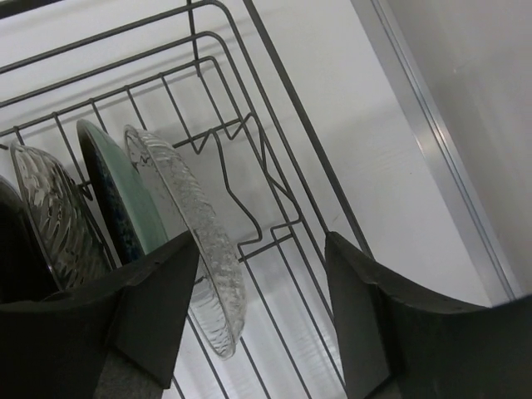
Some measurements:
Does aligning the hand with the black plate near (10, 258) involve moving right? no
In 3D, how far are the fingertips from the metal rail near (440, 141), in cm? 27.2 cm
